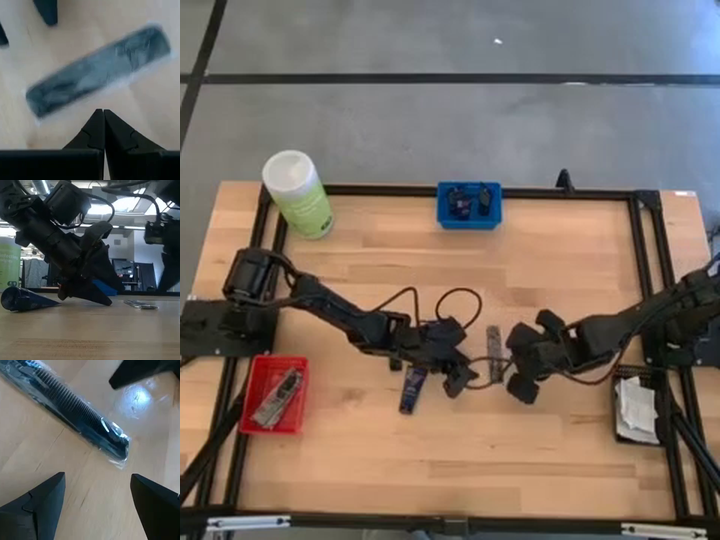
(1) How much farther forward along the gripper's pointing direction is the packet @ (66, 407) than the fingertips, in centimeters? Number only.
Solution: 3.8
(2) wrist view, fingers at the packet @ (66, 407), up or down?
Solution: up
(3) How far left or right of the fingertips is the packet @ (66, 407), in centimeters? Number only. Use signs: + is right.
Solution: -2.3
